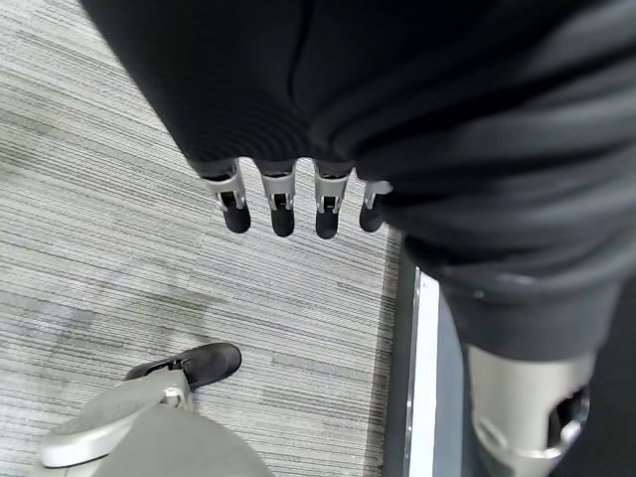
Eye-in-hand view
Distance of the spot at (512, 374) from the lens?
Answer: 7.3 cm
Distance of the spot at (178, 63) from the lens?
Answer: 6.2 cm
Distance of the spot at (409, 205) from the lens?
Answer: 6.9 cm
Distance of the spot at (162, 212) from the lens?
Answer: 58.0 cm
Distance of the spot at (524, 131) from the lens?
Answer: 4.8 cm
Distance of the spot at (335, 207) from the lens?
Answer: 18.9 cm
